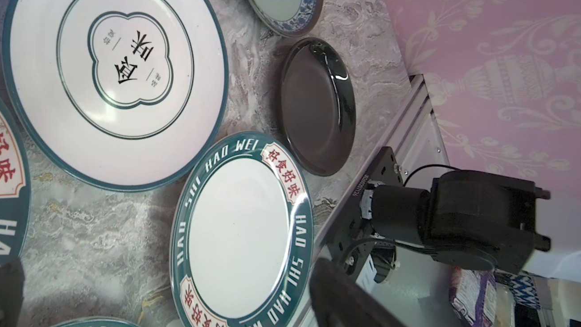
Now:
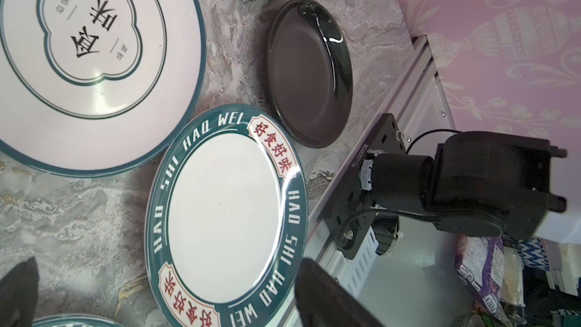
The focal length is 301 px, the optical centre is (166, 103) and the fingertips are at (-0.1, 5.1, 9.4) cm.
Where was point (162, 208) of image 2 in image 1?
[184, 224]
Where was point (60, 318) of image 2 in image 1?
[92, 320]
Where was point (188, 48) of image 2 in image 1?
[212, 79]
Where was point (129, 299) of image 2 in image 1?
[151, 308]
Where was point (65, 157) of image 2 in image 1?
[103, 172]
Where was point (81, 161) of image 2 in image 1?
[117, 176]
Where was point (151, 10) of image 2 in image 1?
[182, 44]
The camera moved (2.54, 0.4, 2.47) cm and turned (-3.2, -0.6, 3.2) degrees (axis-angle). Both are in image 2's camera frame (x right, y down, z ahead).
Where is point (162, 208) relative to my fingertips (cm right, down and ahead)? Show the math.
Same point in image 1: (184, 224)
Lens distortion: small
Without the rotation = (184, 224) rotated by (3.2, 0.6, -3.2) degrees = (193, 204)
Shift in x = 193 - 162 = 31 px
Pixels from centre = 193 - 166 = 27 px
Depth = (focal length * move right - pixels from centre * move ahead) / shift = (301 * 2.54 - 27 * 2.47) / 31 = (764.54 - 66.69) / 31 = 697.85 / 31 = 22.5 cm
Right of the camera ~ -0.4 cm
Down from the camera ~ 7.4 cm
Offset = (right, down, depth) - fingertips = (-0.4, 7.4, 22.5) - (-0.1, 5.1, 9.4) = (-0.3, 2.3, 13.1) cm
Between the fingers? no
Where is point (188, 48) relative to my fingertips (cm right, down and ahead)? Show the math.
Same point in image 1: (212, 79)
Lens distortion: small
Without the rotation = (212, 79) rotated by (3.2, 0.6, -3.2) degrees = (214, 59)
Shift in x = 214 - 188 = 26 px
Pixels from centre = 214 - 166 = 48 px
Depth = (focal length * move right - pixels from centre * move ahead) / shift = (301 * 2.54 - 48 * 2.47) / 26 = (764.54 - 118.56) / 26 = 645.98 / 26 = 24.8 cm
Right of the camera ~ 1.8 cm
Down from the camera ~ -4.2 cm
Offset = (right, down, depth) - fingertips = (1.8, -4.2, 24.8) - (-0.1, 5.1, 9.4) = (1.9, -9.3, 15.4) cm
Between the fingers? no
